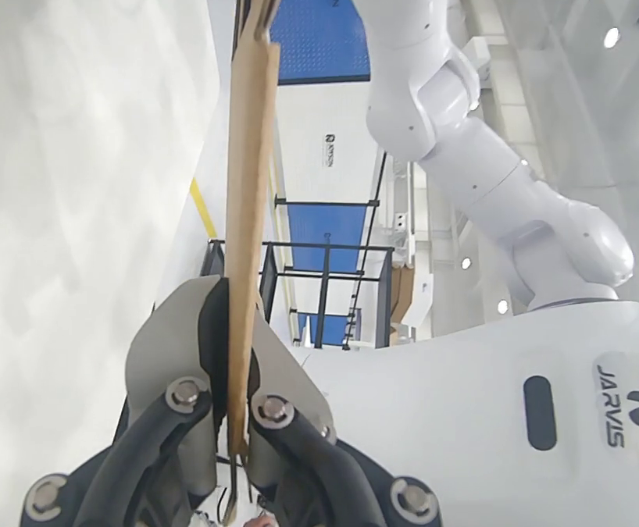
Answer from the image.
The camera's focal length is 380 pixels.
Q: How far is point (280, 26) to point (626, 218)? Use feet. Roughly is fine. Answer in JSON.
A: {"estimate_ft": 12}
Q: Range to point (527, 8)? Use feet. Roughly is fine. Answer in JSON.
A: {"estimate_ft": 18}
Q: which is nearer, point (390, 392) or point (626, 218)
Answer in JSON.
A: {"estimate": "point (390, 392)"}
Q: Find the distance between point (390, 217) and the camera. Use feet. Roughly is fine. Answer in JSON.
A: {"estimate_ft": 16}
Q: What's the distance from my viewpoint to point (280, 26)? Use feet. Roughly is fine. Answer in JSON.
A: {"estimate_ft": 10}
